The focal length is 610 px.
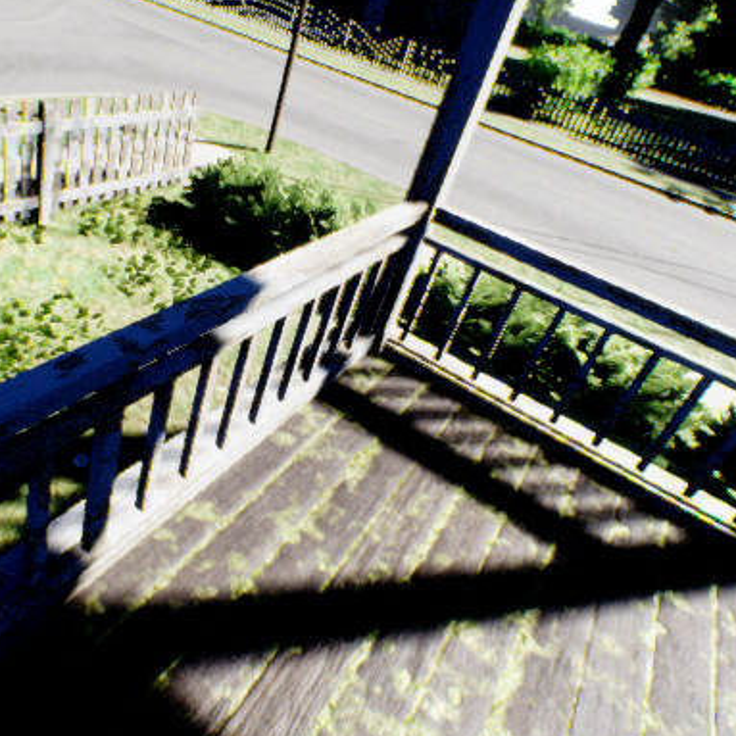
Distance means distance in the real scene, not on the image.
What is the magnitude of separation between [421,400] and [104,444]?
7.79 feet

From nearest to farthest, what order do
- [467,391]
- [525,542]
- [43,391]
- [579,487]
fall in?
[43,391]
[525,542]
[579,487]
[467,391]

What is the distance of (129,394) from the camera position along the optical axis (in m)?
1.88

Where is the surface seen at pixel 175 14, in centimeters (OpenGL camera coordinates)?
(-693, 1279, -2040)

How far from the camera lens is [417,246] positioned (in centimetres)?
384

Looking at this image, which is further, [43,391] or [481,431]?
[481,431]

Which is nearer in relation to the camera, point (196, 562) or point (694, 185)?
point (196, 562)

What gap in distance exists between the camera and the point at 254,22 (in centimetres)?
2415

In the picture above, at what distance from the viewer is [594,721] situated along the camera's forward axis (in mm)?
2639

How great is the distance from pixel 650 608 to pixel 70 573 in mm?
2626

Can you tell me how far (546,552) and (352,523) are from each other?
100 cm

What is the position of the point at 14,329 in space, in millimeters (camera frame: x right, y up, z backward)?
(-2851, 306, -4580)

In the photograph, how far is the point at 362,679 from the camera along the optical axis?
2.40m

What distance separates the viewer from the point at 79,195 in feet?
21.0

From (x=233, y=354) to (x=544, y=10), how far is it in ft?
292

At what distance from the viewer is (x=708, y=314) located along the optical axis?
1019cm

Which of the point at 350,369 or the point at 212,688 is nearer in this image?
the point at 212,688

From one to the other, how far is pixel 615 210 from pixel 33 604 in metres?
14.3

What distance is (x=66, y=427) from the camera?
5.54ft

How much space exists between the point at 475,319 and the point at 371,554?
361cm

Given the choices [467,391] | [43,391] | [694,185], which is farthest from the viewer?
[694,185]

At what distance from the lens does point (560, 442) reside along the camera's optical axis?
4005 millimetres

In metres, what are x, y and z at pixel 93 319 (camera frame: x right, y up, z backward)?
(-2.43, 0.42, -5.10)
